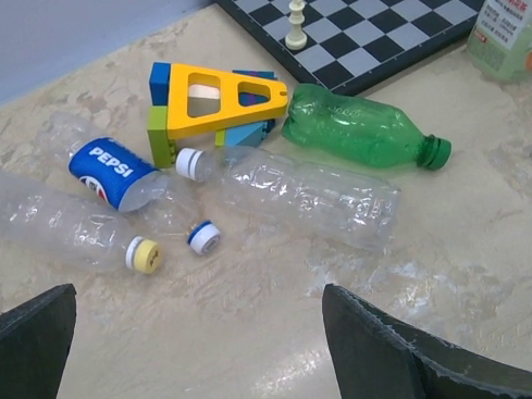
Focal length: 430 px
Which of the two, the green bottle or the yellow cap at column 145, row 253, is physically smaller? yellow cap
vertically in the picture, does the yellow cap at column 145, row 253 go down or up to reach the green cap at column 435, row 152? up
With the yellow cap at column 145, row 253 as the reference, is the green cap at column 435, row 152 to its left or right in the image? right
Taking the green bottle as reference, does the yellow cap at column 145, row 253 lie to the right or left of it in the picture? left
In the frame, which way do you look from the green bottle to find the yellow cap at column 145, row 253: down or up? down
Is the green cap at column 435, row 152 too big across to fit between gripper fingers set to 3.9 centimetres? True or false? false
